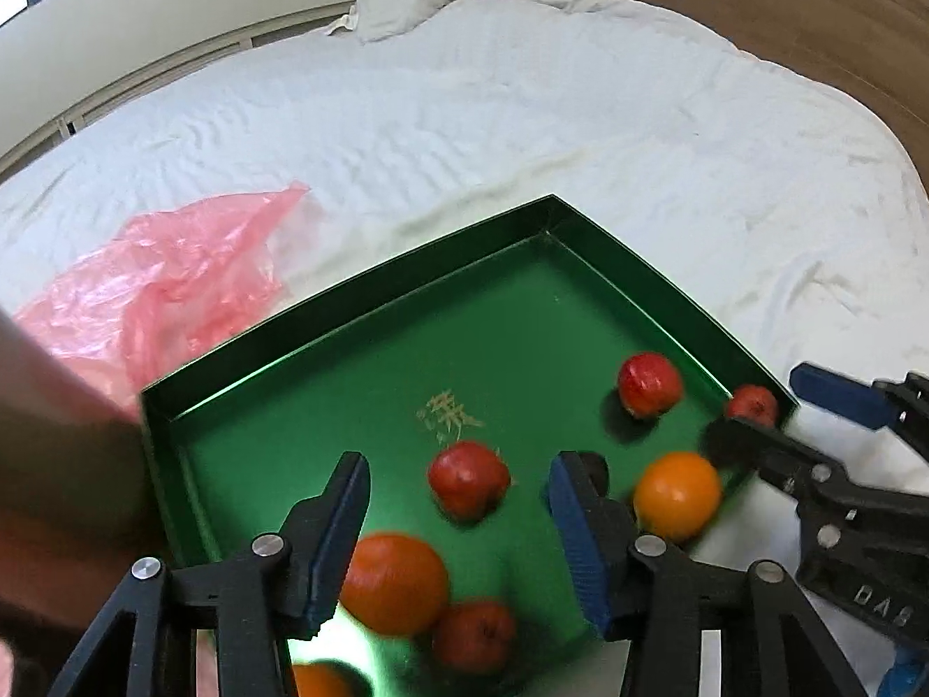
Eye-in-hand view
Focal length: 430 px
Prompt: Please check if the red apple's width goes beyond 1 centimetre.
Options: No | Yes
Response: Yes

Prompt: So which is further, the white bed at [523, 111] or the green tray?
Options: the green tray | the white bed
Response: the white bed

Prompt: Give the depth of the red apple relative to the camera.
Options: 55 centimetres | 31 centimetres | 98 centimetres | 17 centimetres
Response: 17 centimetres

